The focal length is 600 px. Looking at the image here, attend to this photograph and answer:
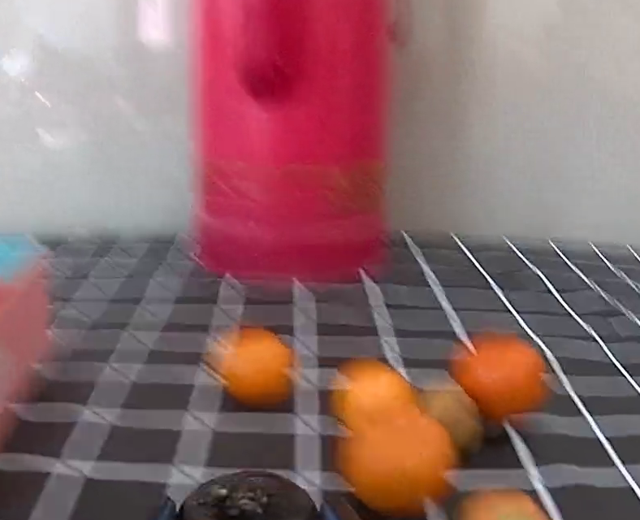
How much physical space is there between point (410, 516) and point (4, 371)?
0.588ft

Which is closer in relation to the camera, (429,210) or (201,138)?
(201,138)

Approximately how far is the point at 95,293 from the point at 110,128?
195 mm

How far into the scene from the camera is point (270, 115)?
14.89 inches

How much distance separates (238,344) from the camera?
261 millimetres

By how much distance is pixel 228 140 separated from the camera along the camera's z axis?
0.394 m

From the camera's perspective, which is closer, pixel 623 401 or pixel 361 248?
pixel 623 401

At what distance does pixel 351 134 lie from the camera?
396 millimetres

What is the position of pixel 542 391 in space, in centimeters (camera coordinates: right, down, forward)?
(9.8, 5.4, 24.8)

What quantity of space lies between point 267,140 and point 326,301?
109mm

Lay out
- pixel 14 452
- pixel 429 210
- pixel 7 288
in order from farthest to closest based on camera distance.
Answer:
pixel 429 210 → pixel 7 288 → pixel 14 452

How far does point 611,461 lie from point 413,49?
0.387 m

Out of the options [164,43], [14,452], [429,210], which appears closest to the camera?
[14,452]

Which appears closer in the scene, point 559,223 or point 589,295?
point 589,295

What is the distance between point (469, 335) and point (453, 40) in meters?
0.291

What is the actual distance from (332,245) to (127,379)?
180 millimetres

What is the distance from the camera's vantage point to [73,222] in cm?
52.9

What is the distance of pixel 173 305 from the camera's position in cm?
36.4

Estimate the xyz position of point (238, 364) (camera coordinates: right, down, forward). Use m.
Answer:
(-0.035, 0.045, 0.256)

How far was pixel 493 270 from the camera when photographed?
46.0cm

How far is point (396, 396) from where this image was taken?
0.736ft

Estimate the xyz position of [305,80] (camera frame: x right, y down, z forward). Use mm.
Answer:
(-7, -113, 371)

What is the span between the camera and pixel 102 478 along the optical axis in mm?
205
